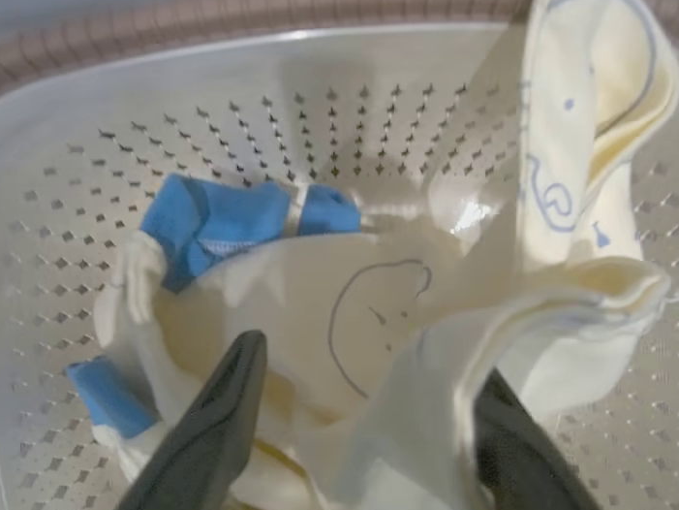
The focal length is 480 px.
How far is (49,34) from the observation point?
15.6 centimetres

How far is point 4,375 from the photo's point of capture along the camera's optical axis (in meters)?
0.197

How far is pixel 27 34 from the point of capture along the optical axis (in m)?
0.160

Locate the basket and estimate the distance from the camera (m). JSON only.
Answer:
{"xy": [225, 16], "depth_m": 0.152}

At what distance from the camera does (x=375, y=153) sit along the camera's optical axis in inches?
8.71

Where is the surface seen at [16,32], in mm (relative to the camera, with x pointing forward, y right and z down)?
(165, -111, -77)

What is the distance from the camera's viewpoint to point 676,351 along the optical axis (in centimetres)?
16.9

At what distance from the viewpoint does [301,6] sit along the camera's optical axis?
0.150 meters

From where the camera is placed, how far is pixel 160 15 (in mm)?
153

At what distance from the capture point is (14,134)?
0.180m

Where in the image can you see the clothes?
(370, 294)

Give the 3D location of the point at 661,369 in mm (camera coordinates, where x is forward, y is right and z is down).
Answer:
(175, 125, 45)
